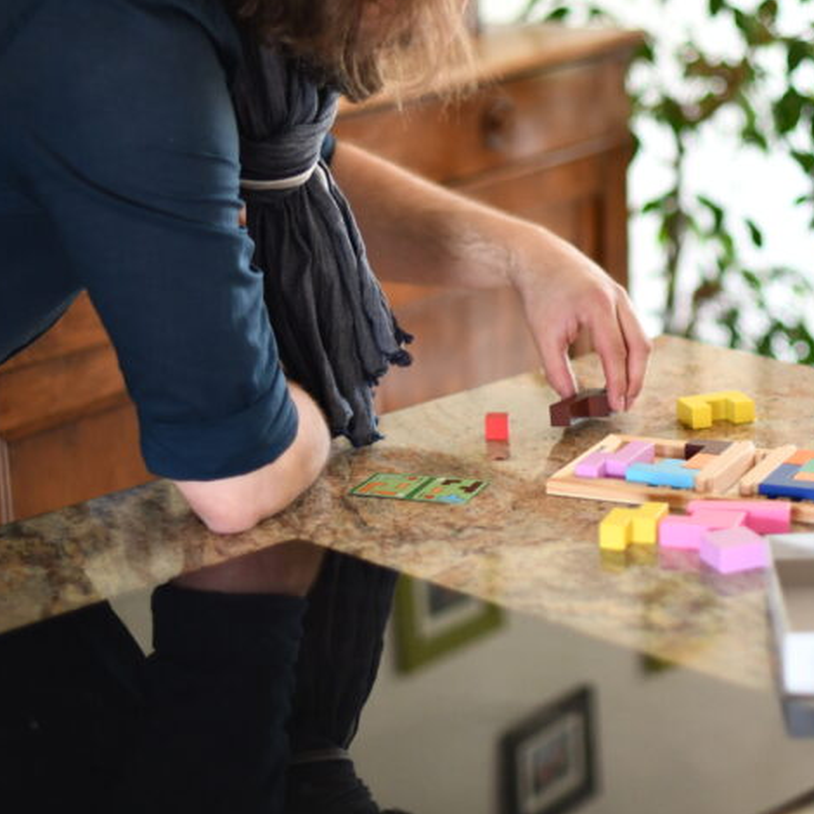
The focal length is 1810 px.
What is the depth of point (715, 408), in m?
1.66
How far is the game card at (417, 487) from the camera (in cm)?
153.1
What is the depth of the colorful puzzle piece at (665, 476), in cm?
148.8
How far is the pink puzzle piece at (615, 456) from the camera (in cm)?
153.1
